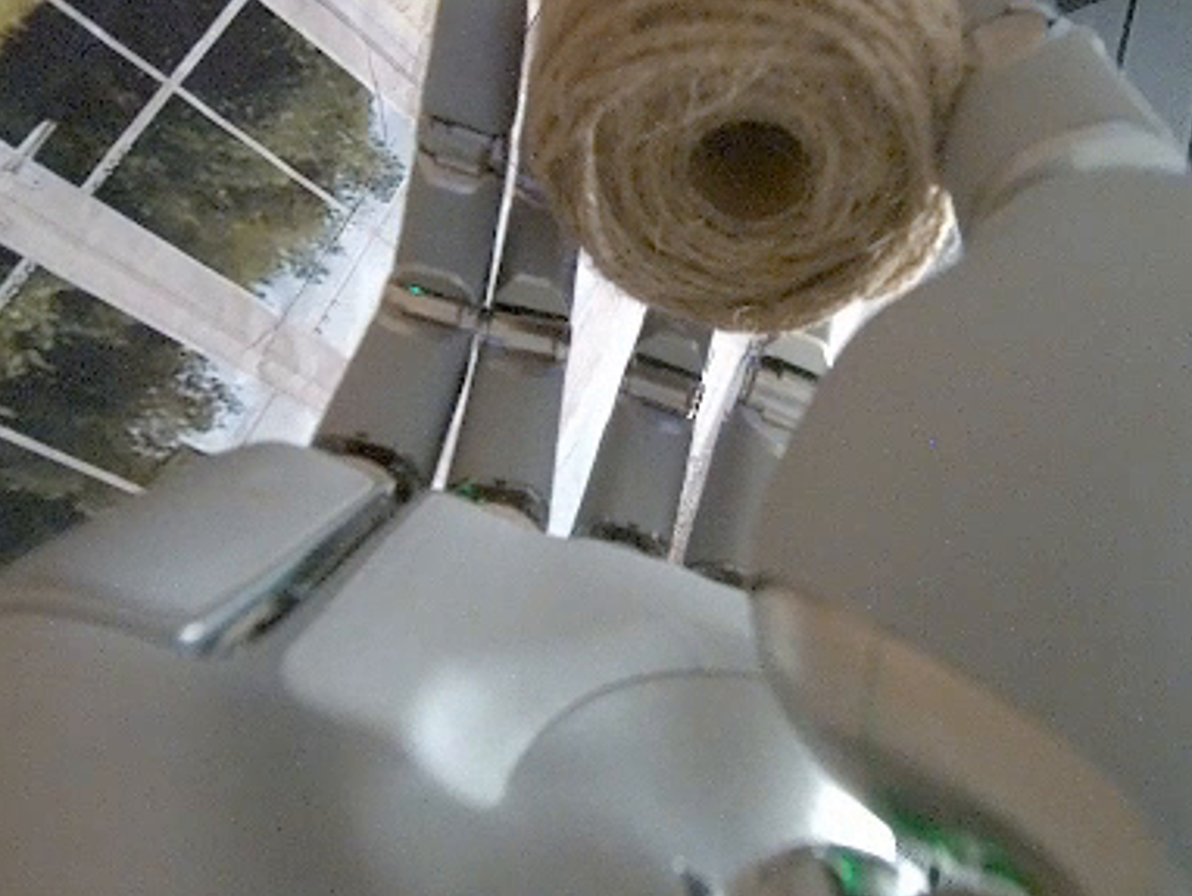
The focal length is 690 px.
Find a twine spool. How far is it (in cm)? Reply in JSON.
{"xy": [747, 39], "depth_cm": 8.1}
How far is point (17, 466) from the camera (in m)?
0.360
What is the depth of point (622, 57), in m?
0.085
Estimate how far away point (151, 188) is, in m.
0.395
